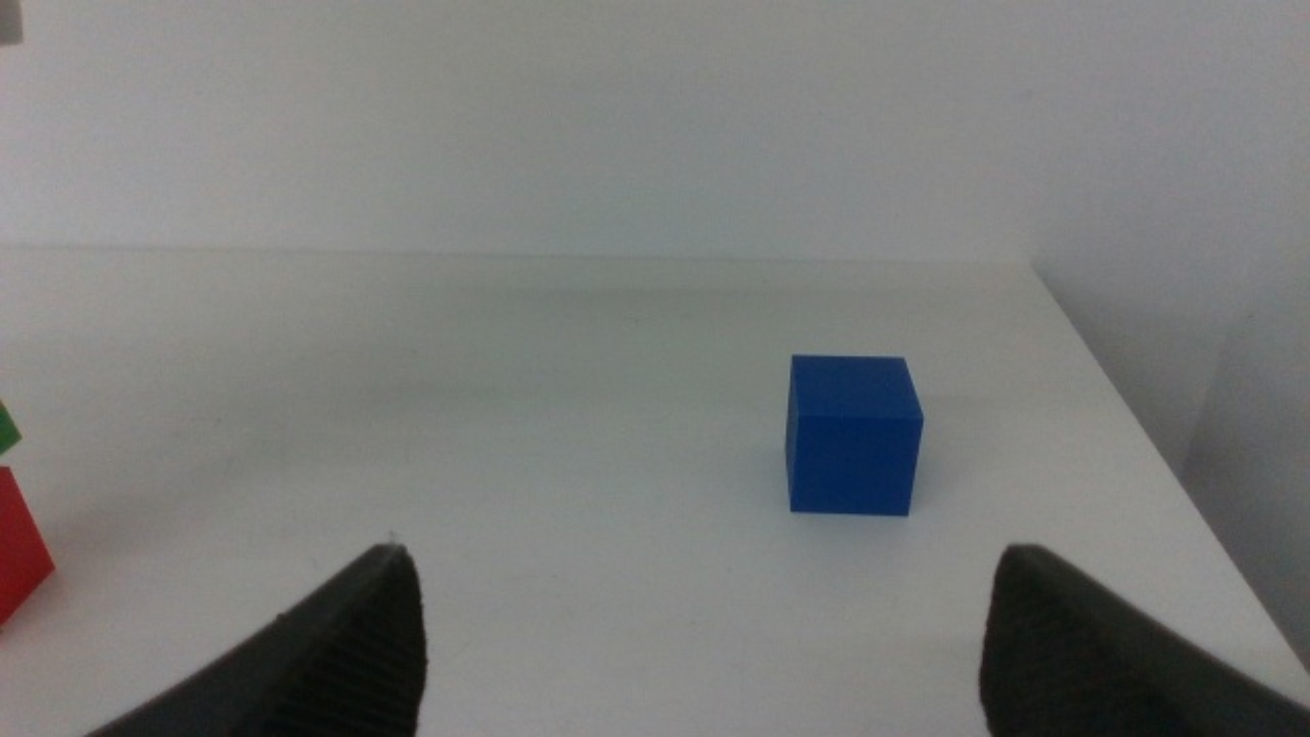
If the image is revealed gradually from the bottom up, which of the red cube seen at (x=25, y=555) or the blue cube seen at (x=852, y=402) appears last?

The blue cube.

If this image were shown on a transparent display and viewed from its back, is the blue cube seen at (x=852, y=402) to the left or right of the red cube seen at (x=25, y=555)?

Left.

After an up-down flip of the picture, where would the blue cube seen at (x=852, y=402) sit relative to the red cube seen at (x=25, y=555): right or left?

Right.

